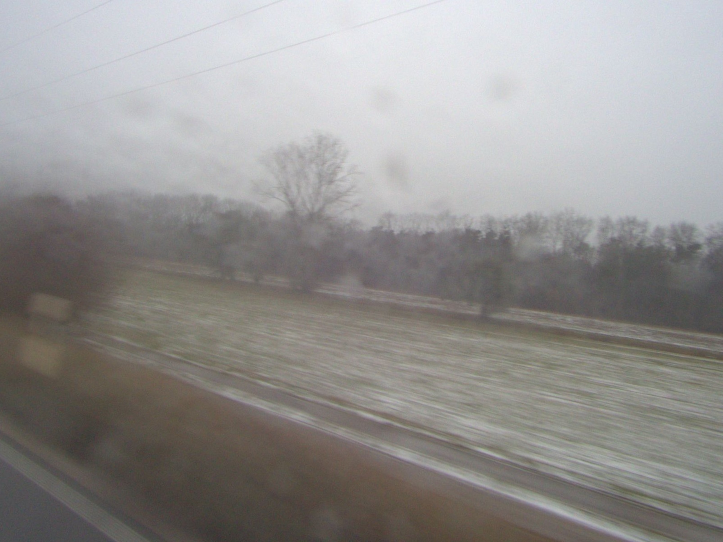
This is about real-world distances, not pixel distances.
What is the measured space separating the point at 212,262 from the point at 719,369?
210 ft

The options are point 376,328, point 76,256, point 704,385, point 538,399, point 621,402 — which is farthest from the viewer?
point 376,328

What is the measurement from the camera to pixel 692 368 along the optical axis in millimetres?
35131

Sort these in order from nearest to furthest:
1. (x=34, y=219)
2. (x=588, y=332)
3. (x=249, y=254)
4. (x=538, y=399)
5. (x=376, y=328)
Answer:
(x=34, y=219) → (x=538, y=399) → (x=376, y=328) → (x=588, y=332) → (x=249, y=254)

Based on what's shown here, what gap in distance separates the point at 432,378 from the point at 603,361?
20786 mm

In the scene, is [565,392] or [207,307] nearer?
[565,392]

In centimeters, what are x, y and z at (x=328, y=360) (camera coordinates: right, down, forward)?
(-161, 423, 2175)

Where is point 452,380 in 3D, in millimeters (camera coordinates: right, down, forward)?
(4191, 4880, 20476)

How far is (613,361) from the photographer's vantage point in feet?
114

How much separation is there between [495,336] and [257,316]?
22.0 meters

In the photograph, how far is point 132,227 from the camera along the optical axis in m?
9.59

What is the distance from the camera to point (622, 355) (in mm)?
39121

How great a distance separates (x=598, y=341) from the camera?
159 feet

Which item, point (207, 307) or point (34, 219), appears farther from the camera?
point (207, 307)

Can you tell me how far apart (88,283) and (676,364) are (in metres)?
42.9

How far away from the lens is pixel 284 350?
23231 mm

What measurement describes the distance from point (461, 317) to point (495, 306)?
14.9 ft

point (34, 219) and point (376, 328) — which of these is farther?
point (376, 328)

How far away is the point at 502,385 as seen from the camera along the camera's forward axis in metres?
20.6

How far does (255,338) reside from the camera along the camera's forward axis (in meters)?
25.7

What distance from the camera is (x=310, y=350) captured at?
79.3 ft

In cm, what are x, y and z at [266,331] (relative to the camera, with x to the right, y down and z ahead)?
(-618, 383, 2910)

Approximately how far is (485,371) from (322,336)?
10.9 metres
